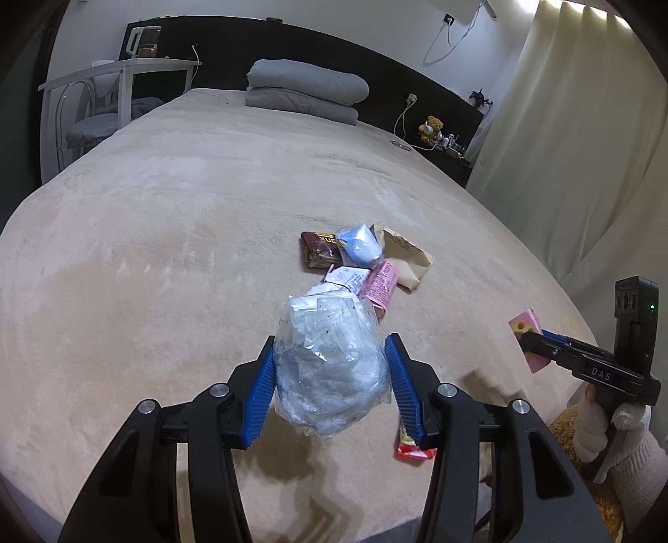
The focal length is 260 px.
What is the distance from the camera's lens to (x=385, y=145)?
45.92 inches

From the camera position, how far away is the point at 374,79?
1.442 meters

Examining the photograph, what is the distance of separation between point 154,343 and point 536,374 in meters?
0.510

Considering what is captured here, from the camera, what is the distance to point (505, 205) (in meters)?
1.479

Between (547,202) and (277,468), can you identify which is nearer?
(277,468)

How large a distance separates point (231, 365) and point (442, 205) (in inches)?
26.49

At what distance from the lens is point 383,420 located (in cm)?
19.8

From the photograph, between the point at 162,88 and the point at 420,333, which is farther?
the point at 162,88

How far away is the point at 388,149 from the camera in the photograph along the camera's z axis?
1087 millimetres

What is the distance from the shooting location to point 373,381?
0.095 m

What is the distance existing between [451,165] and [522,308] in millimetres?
1773

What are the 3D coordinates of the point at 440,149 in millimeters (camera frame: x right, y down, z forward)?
(826, -1019, 1730)

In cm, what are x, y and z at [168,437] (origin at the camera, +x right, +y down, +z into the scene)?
(-5.1, 4.9, 5.5)

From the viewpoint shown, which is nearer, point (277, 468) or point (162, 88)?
point (277, 468)

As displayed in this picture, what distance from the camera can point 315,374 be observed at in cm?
9.4

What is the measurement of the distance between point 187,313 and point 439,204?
2.171 feet

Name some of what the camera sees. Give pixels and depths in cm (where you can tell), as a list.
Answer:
- brown wrapper (320, 251): 27.8 cm
- tan paper bag (405, 255): 31.1 cm
- red wrapper (411, 449)
- crumpled clear plastic bag (330, 368)
- blue packet (359, 244): 27.7 cm
- beige bed (188, 217): 26.6 cm

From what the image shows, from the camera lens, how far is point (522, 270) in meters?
0.600
